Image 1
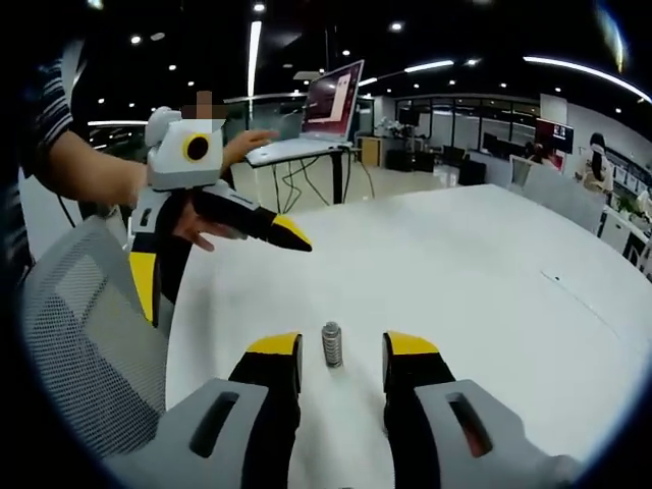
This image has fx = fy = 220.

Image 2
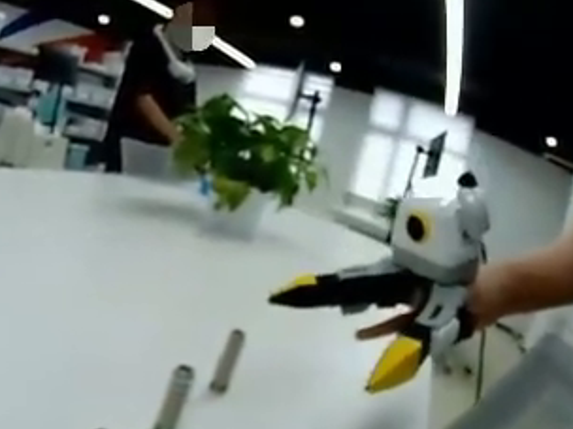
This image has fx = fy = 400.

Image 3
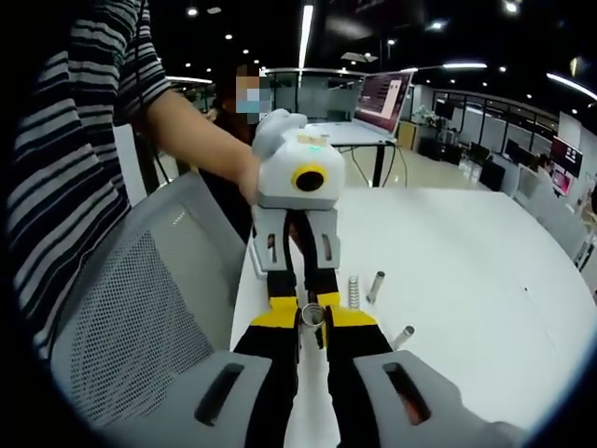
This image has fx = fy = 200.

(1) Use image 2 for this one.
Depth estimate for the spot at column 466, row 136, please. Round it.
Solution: roughly 440 cm
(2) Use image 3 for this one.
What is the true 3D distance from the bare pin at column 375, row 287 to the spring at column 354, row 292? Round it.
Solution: roughly 4 cm
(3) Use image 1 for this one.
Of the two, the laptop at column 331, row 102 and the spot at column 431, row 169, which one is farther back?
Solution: the spot at column 431, row 169
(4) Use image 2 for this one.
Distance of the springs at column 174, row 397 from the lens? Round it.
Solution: roughly 23 cm
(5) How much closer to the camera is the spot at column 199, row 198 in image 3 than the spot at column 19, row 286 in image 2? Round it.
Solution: 7 cm
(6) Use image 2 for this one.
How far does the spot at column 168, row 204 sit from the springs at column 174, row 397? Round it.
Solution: roughly 94 cm
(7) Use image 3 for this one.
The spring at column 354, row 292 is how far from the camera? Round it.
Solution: roughly 27 cm
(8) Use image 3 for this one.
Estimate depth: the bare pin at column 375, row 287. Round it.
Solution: roughly 24 cm
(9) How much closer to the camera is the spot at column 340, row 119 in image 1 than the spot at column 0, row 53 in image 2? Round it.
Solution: 314 cm
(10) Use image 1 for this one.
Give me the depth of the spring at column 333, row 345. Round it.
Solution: roughly 16 cm
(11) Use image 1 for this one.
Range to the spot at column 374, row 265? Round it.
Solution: roughly 32 cm
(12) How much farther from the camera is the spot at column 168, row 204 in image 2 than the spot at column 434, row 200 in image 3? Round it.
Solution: 58 cm
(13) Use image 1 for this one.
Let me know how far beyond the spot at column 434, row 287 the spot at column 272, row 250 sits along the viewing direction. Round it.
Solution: roughly 10 cm
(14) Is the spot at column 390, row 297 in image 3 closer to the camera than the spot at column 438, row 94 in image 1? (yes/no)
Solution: yes
